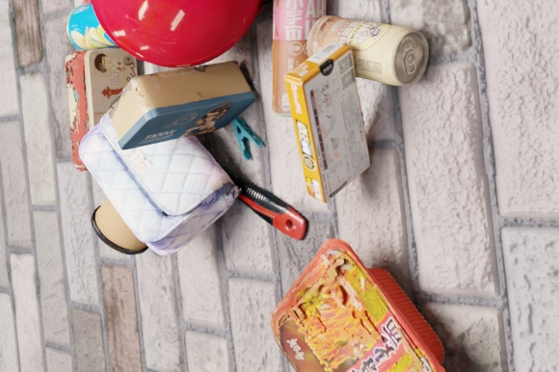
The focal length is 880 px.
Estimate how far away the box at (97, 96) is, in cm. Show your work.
Endpoints: (75, 51), (84, 170)
True span ~ 16.7 cm
Span in the image = sqrt((84 - 75)**2 + (170 - 51)**2) = 119 px
Depth = focal length * true span / span in the image = 880 * 16.7 / 119 = 123.5 cm
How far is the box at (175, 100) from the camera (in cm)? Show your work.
Endpoints: (110, 119), (255, 89)
True span ~ 17.4 cm
Span in the image = sqrt((255 - 110)**2 + (119 - 89)**2) = 148 px
Depth = focal length * true span / span in the image = 880 * 17.4 / 148 = 103.5 cm
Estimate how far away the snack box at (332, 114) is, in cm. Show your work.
Endpoints: (317, 52), (338, 191)
True span ~ 14.2 cm
Span in the image = sqrt((338 - 317)**2 + (191 - 52)**2) = 141 px
Depth = focal length * true span / span in the image = 880 * 14.2 / 141 = 88.6 cm
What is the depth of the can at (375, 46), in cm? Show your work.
Endpoints: (307, 40), (428, 60)
True span ~ 12.5 cm
Span in the image = sqrt((428 - 307)**2 + (60 - 40)**2) = 123 px
Depth = focal length * true span / span in the image = 880 * 12.5 / 123 = 89.4 cm
